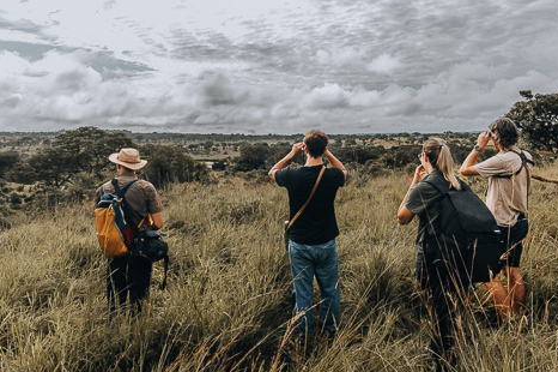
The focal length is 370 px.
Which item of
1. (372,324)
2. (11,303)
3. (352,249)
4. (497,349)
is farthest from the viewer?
(352,249)

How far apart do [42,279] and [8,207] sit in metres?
21.9

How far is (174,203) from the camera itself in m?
10.3

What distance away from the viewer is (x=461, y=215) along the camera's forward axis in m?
3.05

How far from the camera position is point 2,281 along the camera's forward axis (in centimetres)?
440

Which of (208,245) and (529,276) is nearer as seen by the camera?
(529,276)

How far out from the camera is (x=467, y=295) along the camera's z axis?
10.4ft

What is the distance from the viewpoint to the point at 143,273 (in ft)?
14.6

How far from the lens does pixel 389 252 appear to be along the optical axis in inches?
186

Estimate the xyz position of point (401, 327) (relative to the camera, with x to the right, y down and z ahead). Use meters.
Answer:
(1.23, 1.37, 3.91)

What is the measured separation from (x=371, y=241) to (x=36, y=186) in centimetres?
4057

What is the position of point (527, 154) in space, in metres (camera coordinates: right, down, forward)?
(2.63, -0.35, 3.86)

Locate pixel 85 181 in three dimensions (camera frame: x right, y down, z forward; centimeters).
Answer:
(-1402, -48, 2743)

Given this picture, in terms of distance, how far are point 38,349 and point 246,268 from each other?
2.13m

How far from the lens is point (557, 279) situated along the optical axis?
3770 millimetres

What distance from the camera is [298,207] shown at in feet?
12.9

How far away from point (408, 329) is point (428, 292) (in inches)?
23.1

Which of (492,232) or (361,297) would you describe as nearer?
(492,232)

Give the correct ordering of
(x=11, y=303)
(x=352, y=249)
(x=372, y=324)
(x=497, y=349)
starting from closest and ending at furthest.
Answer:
(x=497, y=349) < (x=372, y=324) < (x=11, y=303) < (x=352, y=249)

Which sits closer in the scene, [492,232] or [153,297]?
[492,232]

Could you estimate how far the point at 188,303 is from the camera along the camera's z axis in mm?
3520

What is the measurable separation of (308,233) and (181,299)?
4.45 feet

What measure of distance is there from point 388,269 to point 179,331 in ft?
7.91
